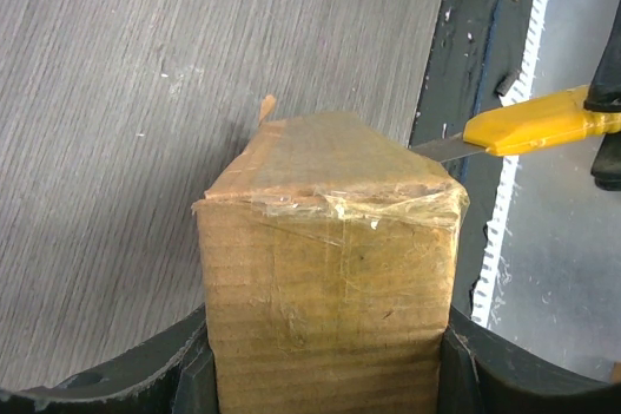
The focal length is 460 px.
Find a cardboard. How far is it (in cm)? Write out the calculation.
Position in the image: (329, 224)
Endpoints: (207, 316), (447, 316)
Apparent size = 447 - 207 = 240 px
True size ≈ 5.0 cm
Distance from the camera = focal length · true size / apparent size = 460 · 5.0 / 240 = 9.6 cm
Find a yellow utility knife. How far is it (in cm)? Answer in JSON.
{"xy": [550, 120], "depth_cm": 11.4}
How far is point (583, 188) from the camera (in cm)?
48.9
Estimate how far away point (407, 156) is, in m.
0.116
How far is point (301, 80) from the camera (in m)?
0.290
